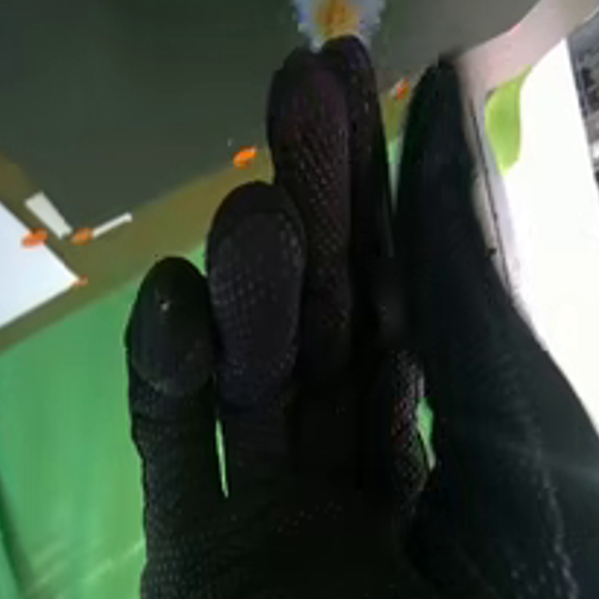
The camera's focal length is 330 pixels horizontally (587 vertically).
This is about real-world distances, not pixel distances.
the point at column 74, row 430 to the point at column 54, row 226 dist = 101.1cm
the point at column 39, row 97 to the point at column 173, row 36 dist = 5.1cm
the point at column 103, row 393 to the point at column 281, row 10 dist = 108.3cm
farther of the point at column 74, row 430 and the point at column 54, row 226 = The point at column 74, row 430
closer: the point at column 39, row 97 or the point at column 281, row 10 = The point at column 39, row 97
